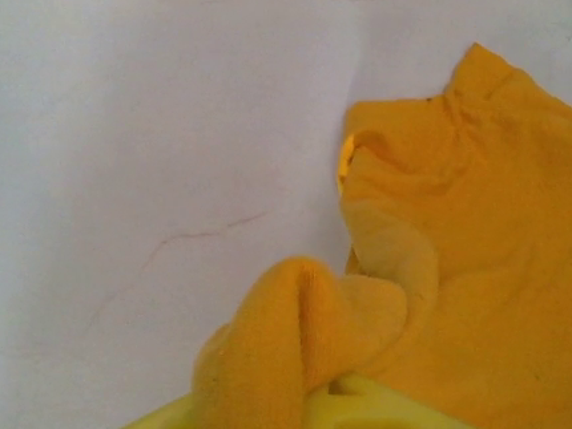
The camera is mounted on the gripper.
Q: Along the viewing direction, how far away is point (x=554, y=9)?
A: approx. 52.6 cm
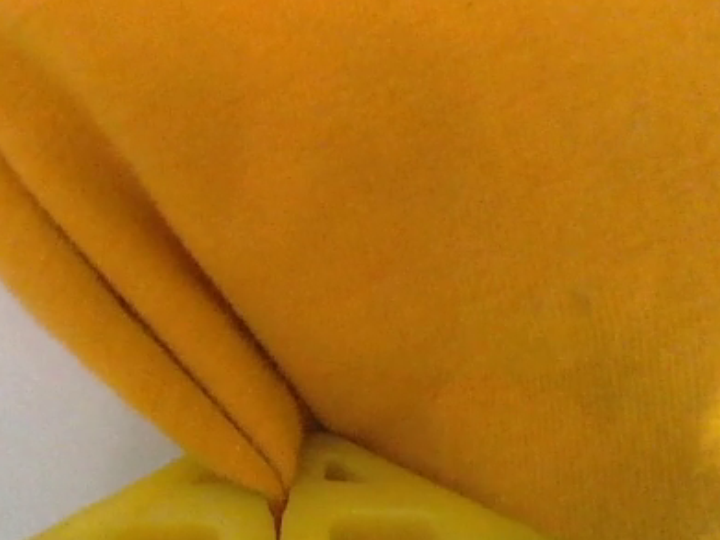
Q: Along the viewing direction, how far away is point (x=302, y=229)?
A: approx. 7.9 cm
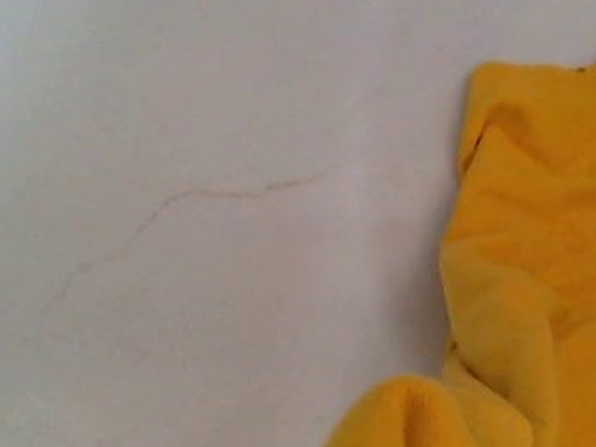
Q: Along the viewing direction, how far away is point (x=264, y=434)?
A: approx. 28.1 cm
